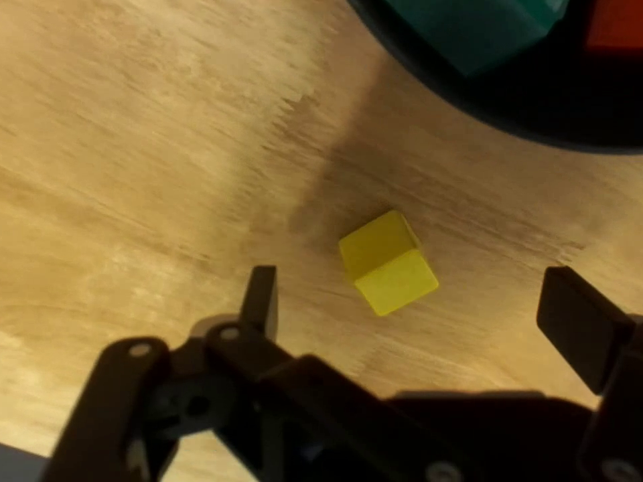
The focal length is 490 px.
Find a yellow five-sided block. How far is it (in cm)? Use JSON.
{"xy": [390, 273], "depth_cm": 18.6}
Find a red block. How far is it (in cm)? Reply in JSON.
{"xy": [640, 27], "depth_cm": 13.2}
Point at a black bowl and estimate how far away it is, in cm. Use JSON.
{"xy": [581, 102], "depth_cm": 12.8}
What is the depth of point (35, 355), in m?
0.224
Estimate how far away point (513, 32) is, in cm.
10.8
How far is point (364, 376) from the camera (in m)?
0.233
